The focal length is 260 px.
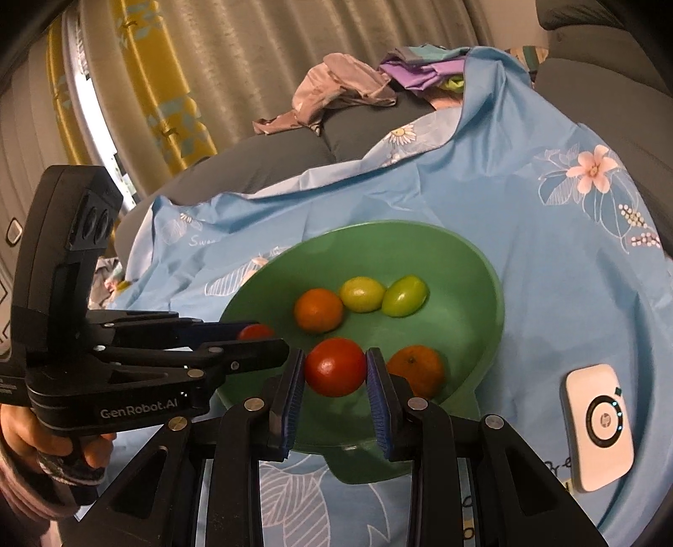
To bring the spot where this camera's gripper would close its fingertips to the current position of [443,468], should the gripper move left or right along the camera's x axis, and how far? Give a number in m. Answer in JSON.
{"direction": "right", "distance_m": 0.025}

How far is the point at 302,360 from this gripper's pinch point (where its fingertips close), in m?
0.024

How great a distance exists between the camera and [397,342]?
0.717 feet

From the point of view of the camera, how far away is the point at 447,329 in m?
0.205

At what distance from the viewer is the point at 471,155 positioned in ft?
1.397

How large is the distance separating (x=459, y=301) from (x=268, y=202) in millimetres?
504

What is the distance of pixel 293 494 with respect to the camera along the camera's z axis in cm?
14.0

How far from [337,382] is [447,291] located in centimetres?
14.8

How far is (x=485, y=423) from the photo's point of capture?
6.2 cm

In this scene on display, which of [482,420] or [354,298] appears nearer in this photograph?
[482,420]

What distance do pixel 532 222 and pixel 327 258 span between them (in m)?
0.301

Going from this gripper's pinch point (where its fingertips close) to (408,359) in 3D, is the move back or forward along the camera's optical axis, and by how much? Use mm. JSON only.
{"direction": "forward", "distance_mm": 35}

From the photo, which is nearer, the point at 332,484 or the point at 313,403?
the point at 332,484

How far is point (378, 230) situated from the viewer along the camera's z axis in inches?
9.39

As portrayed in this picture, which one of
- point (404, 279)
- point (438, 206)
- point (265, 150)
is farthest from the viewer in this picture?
point (265, 150)

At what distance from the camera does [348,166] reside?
0.500m

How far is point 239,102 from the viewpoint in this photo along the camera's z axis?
2.578 ft

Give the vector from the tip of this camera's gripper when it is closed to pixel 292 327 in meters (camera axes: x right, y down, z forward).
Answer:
(-0.044, 0.002, 0.126)

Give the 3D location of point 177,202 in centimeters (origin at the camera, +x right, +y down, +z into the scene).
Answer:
(-41.6, -22.8, 56.6)

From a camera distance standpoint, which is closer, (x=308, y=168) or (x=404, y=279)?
(x=404, y=279)

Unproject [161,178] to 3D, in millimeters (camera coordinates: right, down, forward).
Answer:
(-787, -500, 899)

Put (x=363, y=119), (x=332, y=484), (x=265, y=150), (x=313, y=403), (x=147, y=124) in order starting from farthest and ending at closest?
1. (x=147, y=124)
2. (x=265, y=150)
3. (x=363, y=119)
4. (x=313, y=403)
5. (x=332, y=484)

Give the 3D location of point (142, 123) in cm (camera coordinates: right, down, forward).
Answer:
(-84.7, -72.5, 72.3)

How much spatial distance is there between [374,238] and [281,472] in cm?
22.1

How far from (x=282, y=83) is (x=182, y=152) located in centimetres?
49.5

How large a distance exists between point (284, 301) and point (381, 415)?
0.620 feet

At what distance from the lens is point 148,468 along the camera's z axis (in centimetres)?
4.3
